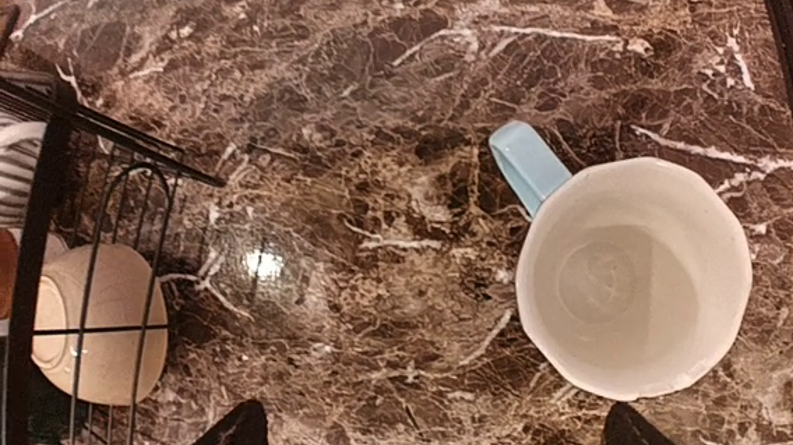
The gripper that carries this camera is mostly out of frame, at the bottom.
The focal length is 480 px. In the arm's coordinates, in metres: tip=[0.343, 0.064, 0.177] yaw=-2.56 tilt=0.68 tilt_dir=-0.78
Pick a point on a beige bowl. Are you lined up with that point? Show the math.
Beige bowl: pixel (122, 274)
Going straight down, the gripper lands at: (488, 348)
Gap right in the image ≈ -0.212 m
Gap up in the image ≈ 0.036 m
Image right, in the arm's axes = (cos(yaw), sin(yaw)) = (cos(-2.56), sin(-2.56)) = (-0.836, -0.549)
Image up, in the arm's axes = (-sin(yaw), cos(yaw)) = (0.549, -0.836)
Move = gap right × image right + gap up × image up = -0.212 × (-0.836, -0.549) + 0.036 × (0.549, -0.836) = (0.197, 0.086) m
Target = tip + move = (0.343, 0.064) + (0.197, 0.086) = (0.540, 0.150) m
Distance to move = √(0.197² + 0.086²) = 0.215 m
Lined up (within 0.02 m)? 0.215 ≥ 0.02, so no
